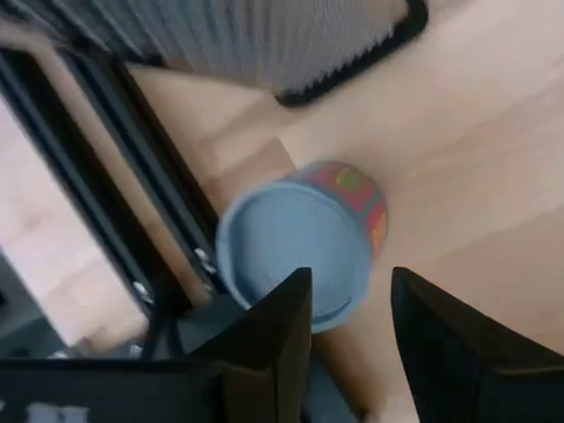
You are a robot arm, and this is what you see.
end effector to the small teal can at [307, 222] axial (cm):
4.0
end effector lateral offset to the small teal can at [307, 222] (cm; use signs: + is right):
-1.3
